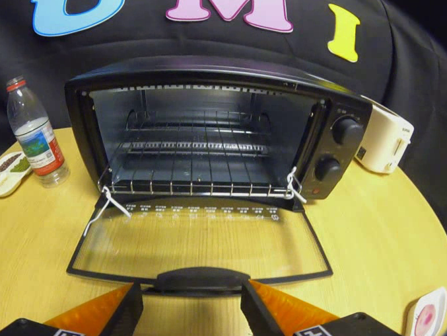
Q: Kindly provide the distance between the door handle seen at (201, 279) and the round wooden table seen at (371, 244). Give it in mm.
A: 261
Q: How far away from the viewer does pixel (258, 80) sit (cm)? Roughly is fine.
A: 19
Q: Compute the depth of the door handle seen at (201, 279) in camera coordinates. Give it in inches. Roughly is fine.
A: 7
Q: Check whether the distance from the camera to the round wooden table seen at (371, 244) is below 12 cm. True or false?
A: false
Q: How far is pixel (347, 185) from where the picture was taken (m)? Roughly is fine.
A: 0.38
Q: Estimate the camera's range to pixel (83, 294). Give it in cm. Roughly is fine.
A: 15
